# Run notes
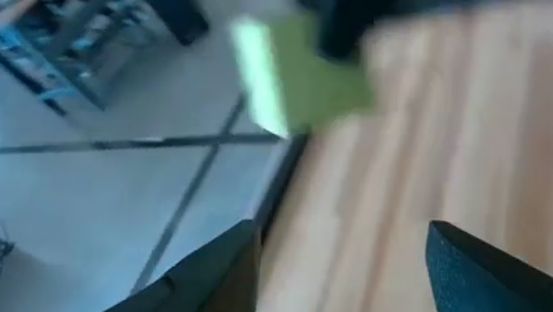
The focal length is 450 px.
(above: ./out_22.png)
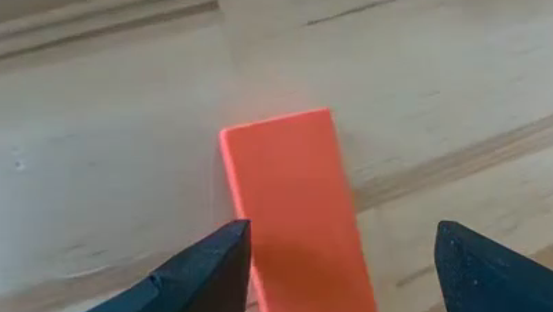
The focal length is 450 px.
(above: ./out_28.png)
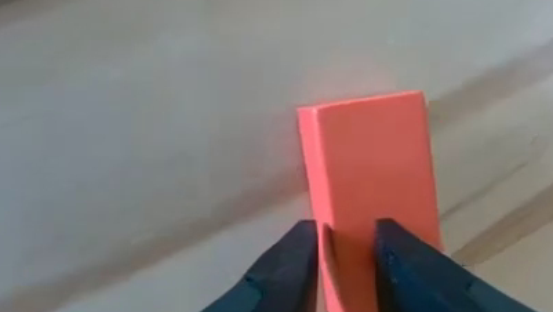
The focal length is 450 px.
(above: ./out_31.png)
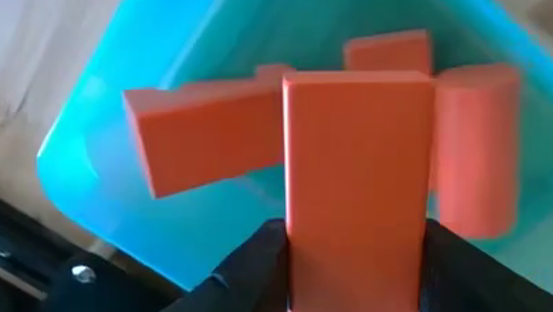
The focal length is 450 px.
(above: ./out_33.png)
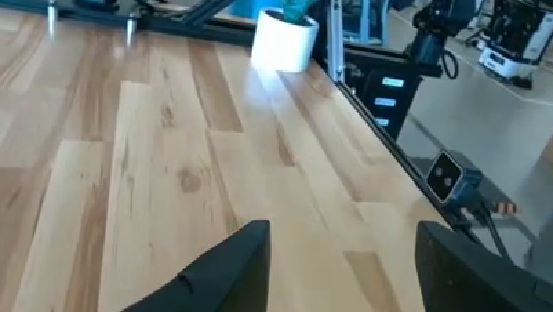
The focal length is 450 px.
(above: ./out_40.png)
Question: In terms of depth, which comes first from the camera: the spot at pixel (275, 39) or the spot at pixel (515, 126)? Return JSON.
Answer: {"value": "spot at pixel (275, 39)"}

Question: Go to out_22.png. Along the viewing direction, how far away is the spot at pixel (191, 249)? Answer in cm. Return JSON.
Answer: {"value_cm": 197}

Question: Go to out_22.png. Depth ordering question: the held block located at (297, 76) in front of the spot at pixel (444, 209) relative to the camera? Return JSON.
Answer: {"value": true}

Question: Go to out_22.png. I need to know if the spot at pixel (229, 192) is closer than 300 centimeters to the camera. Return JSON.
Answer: {"value": true}

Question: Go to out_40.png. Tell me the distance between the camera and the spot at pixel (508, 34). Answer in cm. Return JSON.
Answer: {"value_cm": 414}

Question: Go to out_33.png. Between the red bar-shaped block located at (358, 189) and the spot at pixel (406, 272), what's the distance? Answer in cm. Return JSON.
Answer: {"value_cm": 2}

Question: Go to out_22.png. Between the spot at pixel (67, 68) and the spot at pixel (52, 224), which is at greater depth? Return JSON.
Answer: {"value": "spot at pixel (67, 68)"}

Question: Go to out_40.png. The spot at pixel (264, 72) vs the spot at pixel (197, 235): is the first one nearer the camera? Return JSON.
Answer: {"value": false}

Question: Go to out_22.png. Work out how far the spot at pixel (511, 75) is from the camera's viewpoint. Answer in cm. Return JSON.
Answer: {"value_cm": 46}

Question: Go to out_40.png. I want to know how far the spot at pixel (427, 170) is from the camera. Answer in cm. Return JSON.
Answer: {"value_cm": 53}

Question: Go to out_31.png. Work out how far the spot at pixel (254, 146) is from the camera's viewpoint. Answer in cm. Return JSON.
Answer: {"value_cm": 11}

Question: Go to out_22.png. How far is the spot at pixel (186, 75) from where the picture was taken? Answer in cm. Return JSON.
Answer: {"value_cm": 322}

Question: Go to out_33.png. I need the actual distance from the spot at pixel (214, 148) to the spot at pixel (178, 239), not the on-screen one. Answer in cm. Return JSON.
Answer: {"value_cm": 4}

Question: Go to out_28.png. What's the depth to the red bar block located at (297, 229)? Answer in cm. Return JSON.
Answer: {"value_cm": 12}

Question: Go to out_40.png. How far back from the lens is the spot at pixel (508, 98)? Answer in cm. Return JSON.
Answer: {"value_cm": 412}

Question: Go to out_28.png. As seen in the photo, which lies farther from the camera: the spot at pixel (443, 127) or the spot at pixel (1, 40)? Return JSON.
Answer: {"value": "spot at pixel (443, 127)"}

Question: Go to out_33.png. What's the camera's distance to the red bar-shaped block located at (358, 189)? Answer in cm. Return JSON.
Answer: {"value_cm": 9}

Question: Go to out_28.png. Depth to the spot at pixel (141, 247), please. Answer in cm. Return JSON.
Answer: {"value_cm": 12}

